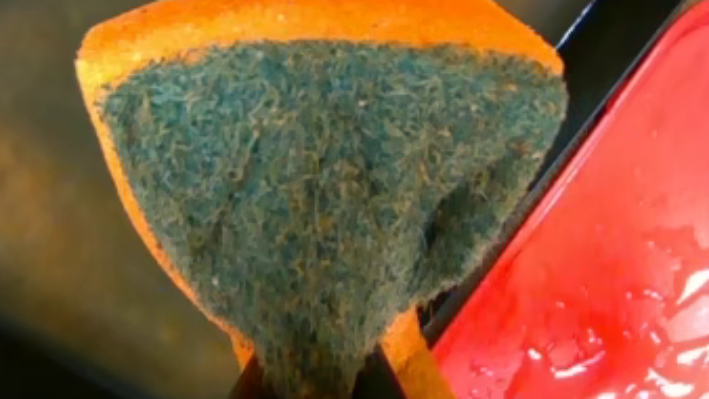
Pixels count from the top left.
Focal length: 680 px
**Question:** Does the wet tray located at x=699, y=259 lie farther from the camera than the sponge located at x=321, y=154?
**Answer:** Yes.

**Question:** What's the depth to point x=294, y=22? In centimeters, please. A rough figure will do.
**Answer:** The camera is 8 centimeters from point x=294, y=22.

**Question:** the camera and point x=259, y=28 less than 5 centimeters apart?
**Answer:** No.

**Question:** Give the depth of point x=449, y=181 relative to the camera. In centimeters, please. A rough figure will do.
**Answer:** Around 8 centimeters.

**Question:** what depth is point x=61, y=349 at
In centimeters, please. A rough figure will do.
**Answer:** Looks like 24 centimeters.

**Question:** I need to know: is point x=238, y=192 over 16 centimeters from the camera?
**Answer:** No.

